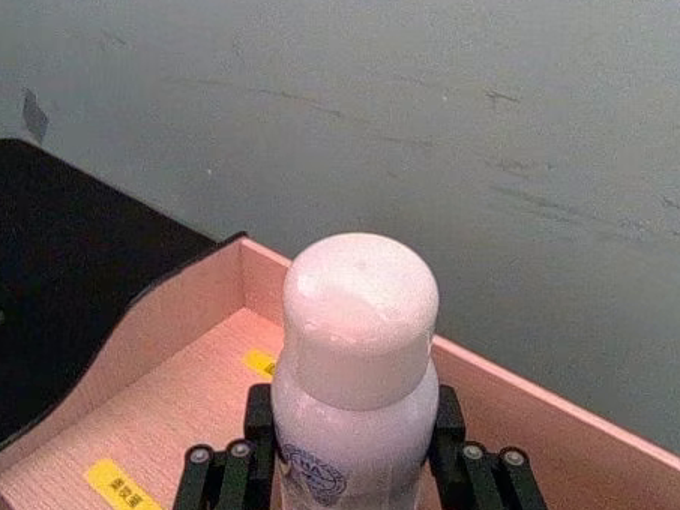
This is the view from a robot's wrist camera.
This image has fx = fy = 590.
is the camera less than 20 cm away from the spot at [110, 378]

no

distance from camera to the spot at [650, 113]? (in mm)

Around 305 mm.

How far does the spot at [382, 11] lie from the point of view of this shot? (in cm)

About 37.1 cm.

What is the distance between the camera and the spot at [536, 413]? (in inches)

It's 11.0 in away.

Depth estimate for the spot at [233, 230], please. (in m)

Maybe 0.585 m.

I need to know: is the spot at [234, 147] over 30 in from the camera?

no

